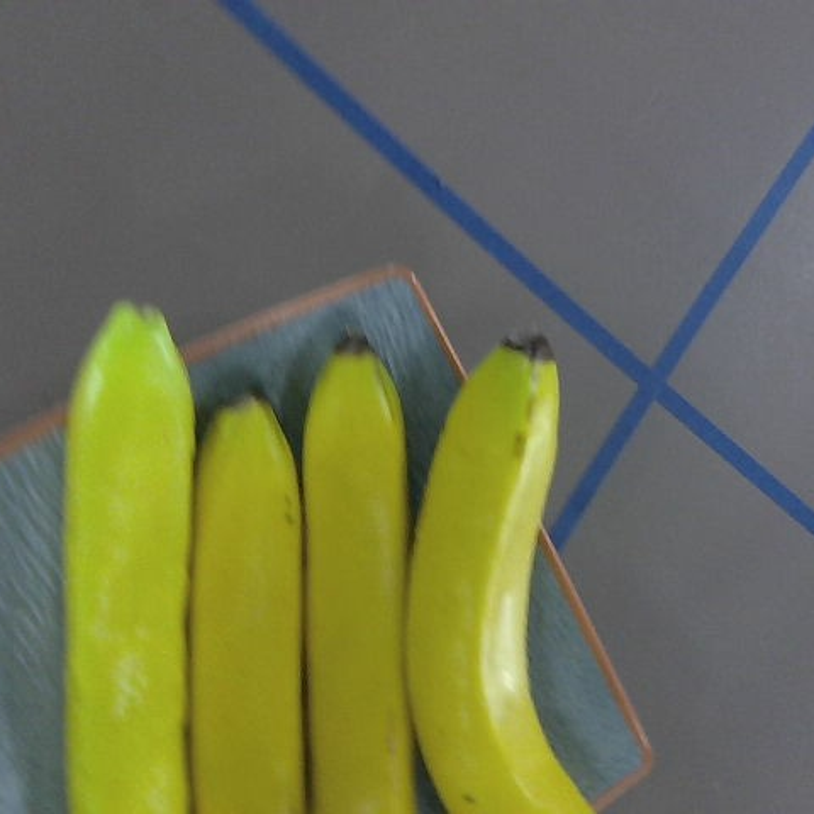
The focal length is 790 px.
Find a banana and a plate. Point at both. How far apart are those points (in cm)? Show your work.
Banana: pixel (248, 563), depth ≈ 25.5 cm
Plate: pixel (4, 490), depth ≈ 24.2 cm
Difference in the image plane ≈ 7.6 cm
Depth difference = 25.5 - 24.2 = 1.3 cm
Distance = √(difference in the image plane² + depth difference²) = √(7.6² + 1.3²) = 7.7 cm
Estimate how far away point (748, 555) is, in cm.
39.5
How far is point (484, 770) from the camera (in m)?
0.26
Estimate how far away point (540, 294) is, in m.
0.36
